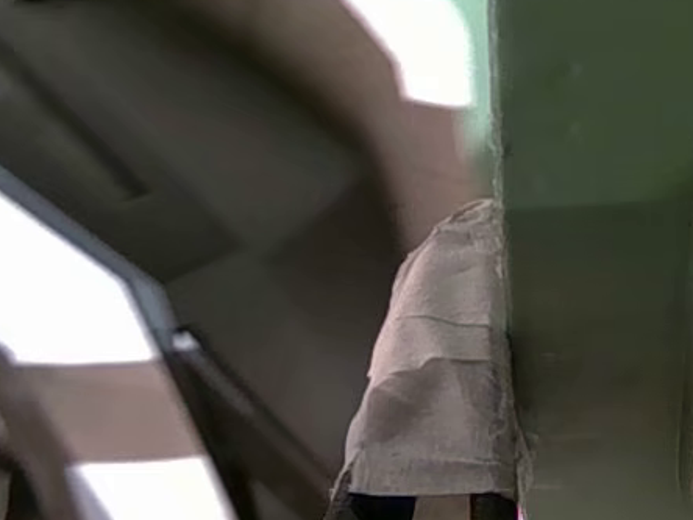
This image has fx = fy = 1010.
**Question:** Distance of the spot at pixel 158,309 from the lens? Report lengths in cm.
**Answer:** approx. 41.1 cm

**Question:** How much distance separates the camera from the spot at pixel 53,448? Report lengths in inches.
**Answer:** approx. 17.5 in

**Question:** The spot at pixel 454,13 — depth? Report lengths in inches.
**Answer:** approx. 21.3 in

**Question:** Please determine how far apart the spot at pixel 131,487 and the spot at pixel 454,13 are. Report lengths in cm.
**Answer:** approx. 28.9 cm

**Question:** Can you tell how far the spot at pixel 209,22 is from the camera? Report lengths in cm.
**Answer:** approx. 62.1 cm

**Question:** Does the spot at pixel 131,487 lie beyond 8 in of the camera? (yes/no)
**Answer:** yes

